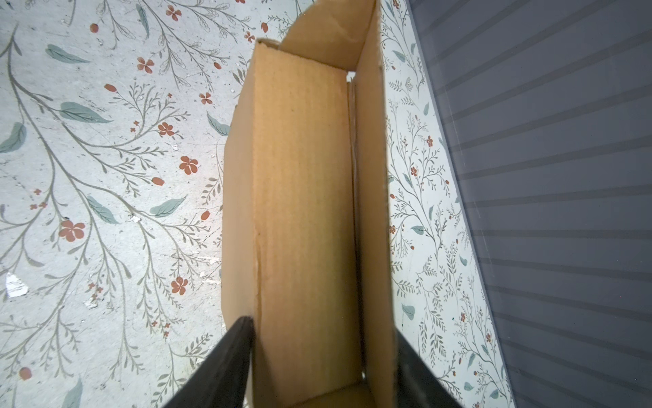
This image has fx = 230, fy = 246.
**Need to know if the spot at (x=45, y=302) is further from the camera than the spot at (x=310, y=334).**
Yes

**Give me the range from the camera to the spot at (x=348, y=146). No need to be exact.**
About 11 cm.

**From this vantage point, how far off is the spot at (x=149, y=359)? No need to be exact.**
19 cm from the camera.

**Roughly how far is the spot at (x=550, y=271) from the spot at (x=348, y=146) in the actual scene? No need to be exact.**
50 cm or so.

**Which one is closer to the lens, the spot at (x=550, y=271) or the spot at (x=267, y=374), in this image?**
Should be the spot at (x=267, y=374).

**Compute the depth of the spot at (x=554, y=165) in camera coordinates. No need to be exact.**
Approximately 36 cm.

